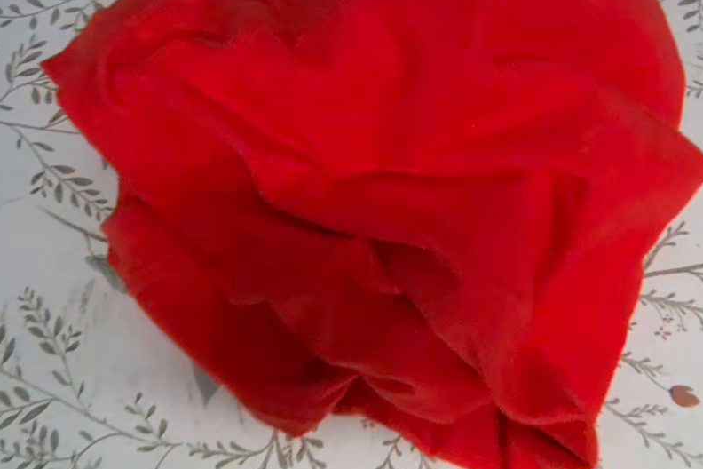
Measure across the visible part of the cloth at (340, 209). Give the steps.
Real size ≈ 20.0 cm
Endpoints: (123, 278), (682, 103)
Size in the image = √((682 − 123)² + (278 − 103)²) = 586 px
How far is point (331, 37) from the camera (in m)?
0.17
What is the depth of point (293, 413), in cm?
19.2
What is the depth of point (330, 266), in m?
0.18
